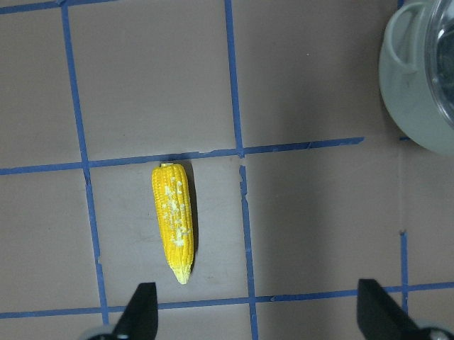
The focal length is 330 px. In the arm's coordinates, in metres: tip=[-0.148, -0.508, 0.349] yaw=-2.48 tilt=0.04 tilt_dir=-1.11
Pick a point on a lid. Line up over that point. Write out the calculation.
Lid: at (440, 31)
Where the gripper would land: (237, 193)
Offset right in the picture ≈ 0.222 m
Offset up in the picture ≈ 0.189 m
Picture right, in the arm's axes = (cos(yaw), sin(yaw)) = (cos(-2.48), sin(-2.48)) = (-0.789, -0.614)
Picture up, in the arm's axes = (-sin(yaw), cos(yaw)) = (0.614, -0.789)
Move = offset right · picture right + offset up · picture up = 0.222 · (-0.789, -0.614) + 0.189 · (0.614, -0.789) = (-0.059, -0.285) m
Goal = tip + move = (-0.148, -0.508) + (-0.059, -0.285) = (-0.207, -0.793) m
Length of the move = √((-0.059)² + (-0.285)²) = 0.291 m
Already lined up (within 0.02 m)? 0.291 ≥ 0.02, so no
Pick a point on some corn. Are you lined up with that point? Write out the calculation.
Corn: at (169, 180)
Where the gripper would land: (237, 193)
Offset right in the picture ≈ -0.095 m
Offset up in the picture ≈ 0.027 m
Picture right, in the arm's axes = (cos(yaw), sin(yaw)) = (cos(-2.48), sin(-2.48)) = (-0.789, -0.614)
Picture up, in the arm's axes = (-sin(yaw), cos(yaw)) = (0.614, -0.789)
Move = offset right · picture right + offset up · picture up = -0.095 · (-0.789, -0.614) + 0.027 · (0.614, -0.789) = (0.092, 0.037) m
Goal = tip + move = (-0.148, -0.508) + (0.092, 0.037) = (-0.056, -0.471) m
Length of the move = √(0.092² + 0.037²) = 0.099 m
Lined up (within 0.02 m)? 0.099 ≥ 0.02, so no
